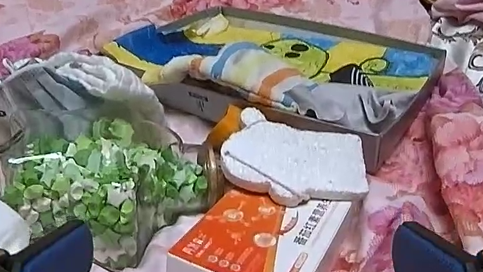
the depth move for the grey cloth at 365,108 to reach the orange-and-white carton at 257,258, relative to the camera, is closer
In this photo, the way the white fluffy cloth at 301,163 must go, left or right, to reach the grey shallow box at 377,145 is right.
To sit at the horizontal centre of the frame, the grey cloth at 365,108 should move left.
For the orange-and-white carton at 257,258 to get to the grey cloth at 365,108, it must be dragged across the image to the right.
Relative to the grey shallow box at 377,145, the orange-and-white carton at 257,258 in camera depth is closer.
